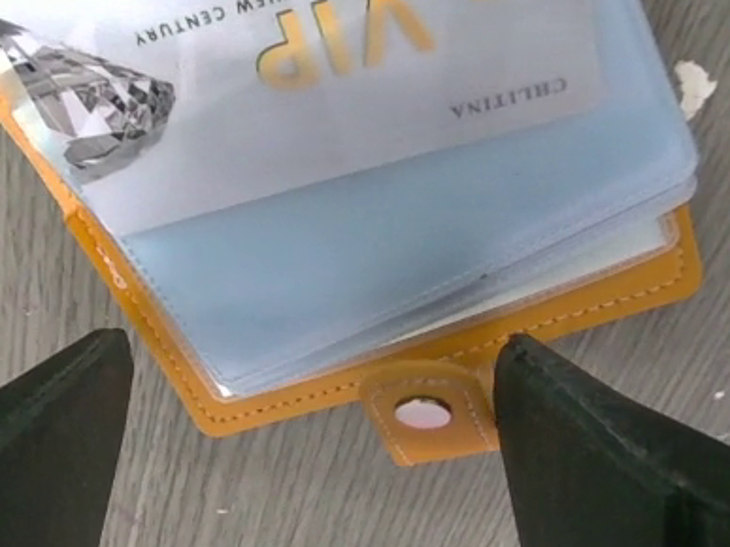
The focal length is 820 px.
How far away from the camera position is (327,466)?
18.1cm

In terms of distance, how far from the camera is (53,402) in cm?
10.6

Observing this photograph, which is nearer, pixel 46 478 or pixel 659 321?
pixel 46 478

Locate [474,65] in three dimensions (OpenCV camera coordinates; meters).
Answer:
(0.016, -0.031, 0.122)

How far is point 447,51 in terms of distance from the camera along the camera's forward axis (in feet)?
0.395

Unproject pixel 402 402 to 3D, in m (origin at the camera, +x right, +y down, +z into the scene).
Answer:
(0.007, 0.023, 0.148)

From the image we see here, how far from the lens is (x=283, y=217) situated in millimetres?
135

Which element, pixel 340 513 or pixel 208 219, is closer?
pixel 208 219

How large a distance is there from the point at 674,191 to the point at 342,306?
5.8 centimetres

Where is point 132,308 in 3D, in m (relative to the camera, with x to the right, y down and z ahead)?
(-0.043, 0.006, 0.149)

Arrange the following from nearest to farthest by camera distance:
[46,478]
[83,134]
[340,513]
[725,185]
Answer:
[46,478] < [83,134] < [725,185] < [340,513]

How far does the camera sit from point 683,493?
3.06 inches

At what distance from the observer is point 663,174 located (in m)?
0.133

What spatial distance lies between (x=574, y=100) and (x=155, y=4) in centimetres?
6.4

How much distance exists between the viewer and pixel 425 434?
15.2 cm

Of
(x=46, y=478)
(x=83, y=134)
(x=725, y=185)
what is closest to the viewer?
(x=46, y=478)

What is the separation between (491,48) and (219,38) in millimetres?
40

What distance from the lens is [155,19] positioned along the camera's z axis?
118mm

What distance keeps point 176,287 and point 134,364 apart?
3.0 centimetres

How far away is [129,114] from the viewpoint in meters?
0.125

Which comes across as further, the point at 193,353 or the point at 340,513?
the point at 340,513

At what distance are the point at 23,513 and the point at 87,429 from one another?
26 millimetres

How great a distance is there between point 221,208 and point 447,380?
5.0 centimetres
